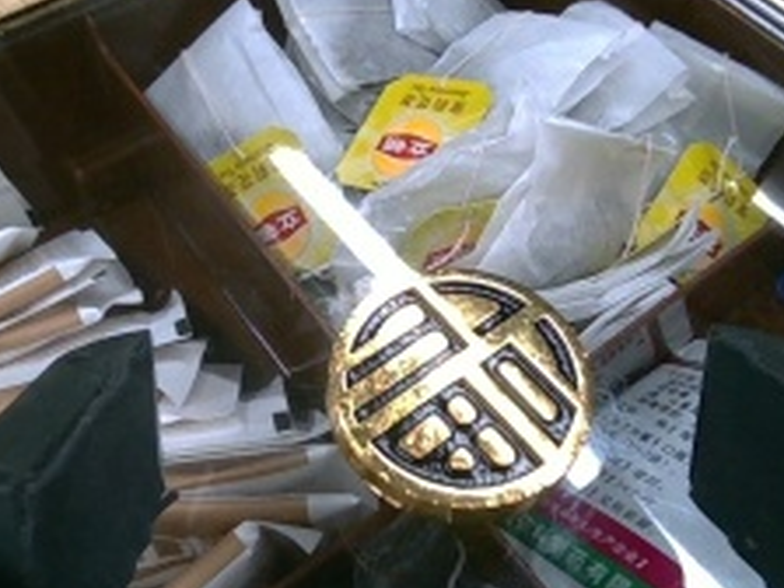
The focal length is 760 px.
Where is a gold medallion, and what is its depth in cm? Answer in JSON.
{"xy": [460, 390], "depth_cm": 9.4}
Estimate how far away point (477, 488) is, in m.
0.088
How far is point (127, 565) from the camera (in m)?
0.084
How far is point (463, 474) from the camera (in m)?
0.089
